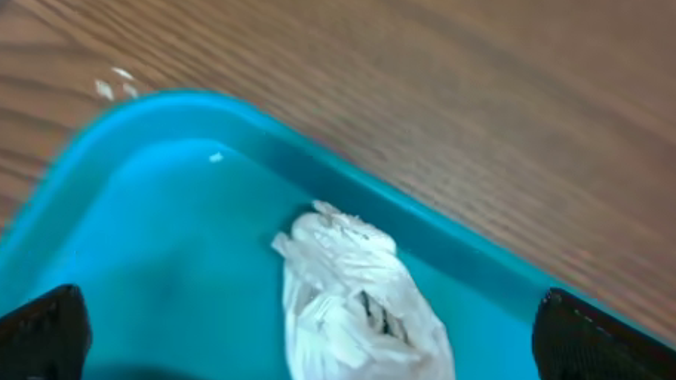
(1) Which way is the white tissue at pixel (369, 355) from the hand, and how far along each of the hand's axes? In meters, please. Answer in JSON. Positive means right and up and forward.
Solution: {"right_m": 0.019, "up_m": -0.051, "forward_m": 0.034}
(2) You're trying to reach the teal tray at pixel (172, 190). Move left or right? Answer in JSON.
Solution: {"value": "left"}
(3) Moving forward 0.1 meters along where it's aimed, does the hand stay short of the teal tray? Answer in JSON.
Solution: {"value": false}
